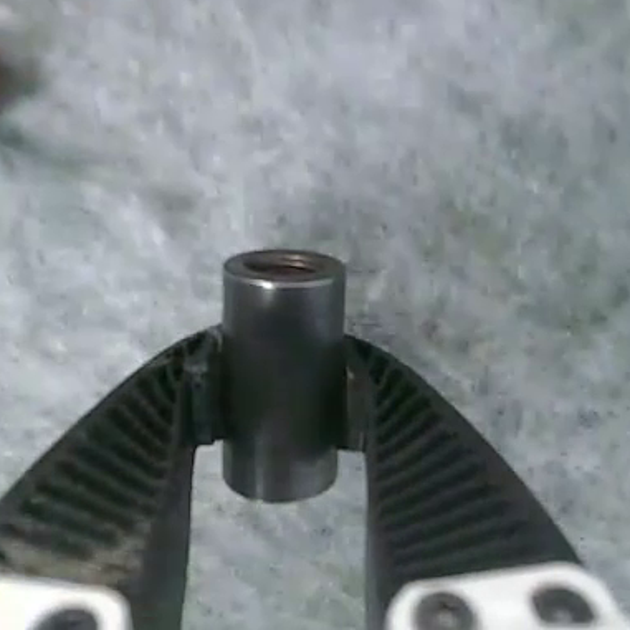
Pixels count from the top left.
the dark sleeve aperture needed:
19 mm.
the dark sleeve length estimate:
38 mm.
